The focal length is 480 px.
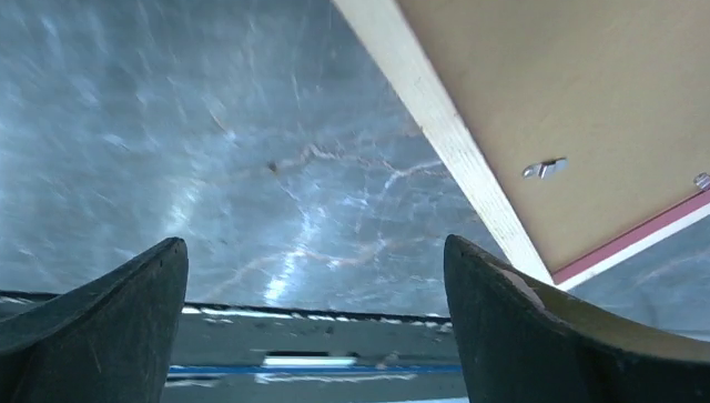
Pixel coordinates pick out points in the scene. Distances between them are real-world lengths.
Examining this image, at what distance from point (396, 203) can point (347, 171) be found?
1.52 inches

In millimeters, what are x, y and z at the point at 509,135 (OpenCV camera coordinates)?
(73, -31, 234)

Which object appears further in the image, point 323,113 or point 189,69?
point 323,113

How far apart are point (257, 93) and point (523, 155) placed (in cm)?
14.1

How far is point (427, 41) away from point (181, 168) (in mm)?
109

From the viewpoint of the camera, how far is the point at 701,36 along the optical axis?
0.226 meters

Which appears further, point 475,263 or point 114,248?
point 114,248

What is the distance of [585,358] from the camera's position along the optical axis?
7.3 cm

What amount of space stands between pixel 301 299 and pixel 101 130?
0.499 ft

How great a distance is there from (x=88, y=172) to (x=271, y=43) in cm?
8.7

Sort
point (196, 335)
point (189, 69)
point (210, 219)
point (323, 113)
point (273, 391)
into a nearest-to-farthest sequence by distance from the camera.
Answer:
point (189, 69) < point (323, 113) < point (210, 219) < point (196, 335) < point (273, 391)

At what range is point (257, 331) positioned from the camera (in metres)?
0.288

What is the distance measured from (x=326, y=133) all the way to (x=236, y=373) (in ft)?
0.630

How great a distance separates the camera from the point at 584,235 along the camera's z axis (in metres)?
0.322

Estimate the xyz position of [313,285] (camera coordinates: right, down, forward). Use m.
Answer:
(-0.024, 0.048, 0.275)

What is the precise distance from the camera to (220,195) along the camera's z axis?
0.206m

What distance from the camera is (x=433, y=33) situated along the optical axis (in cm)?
18.2

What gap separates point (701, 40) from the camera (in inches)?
8.96

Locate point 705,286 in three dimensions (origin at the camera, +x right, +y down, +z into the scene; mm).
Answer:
(311, 76, 452)

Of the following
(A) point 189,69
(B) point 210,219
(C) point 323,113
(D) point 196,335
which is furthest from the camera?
(D) point 196,335

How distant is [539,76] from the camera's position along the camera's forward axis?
0.213 metres

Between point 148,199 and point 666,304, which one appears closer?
point 148,199

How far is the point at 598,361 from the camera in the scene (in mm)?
70
